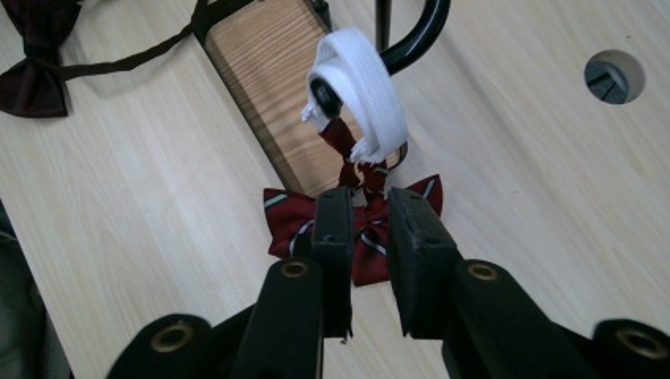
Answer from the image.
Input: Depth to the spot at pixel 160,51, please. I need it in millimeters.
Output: 306 millimeters
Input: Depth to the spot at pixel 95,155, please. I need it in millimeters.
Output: 306 millimeters
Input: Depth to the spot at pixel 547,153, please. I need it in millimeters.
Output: 286 millimeters
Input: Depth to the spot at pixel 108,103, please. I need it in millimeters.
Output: 312 millimeters
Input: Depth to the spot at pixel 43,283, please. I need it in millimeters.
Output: 291 millimeters
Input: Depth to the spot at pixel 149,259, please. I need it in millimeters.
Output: 290 millimeters
